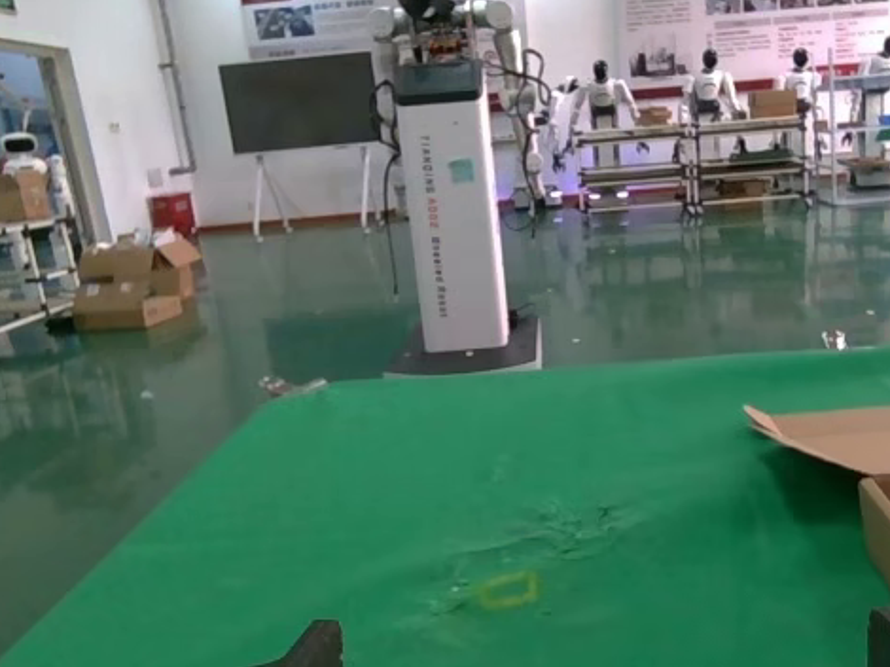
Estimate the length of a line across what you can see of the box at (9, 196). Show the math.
Physical size ≈ 29.3 cm
Edges: (7, 174), (13, 221)
Apparent size = √((13 − 7)² + (221 − 174)²) = 47 px
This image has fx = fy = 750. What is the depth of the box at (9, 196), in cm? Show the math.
Depth = focal length × physical size / apparent size = 750 × 29.3 / 47 = 467.6 cm
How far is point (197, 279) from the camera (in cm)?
534.4
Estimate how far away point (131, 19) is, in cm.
651.9
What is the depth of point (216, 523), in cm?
62.5
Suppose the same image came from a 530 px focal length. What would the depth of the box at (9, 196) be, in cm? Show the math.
Depth = focal length × physical size / apparent size = 530 × 29.3 / 47 = 330.4 cm
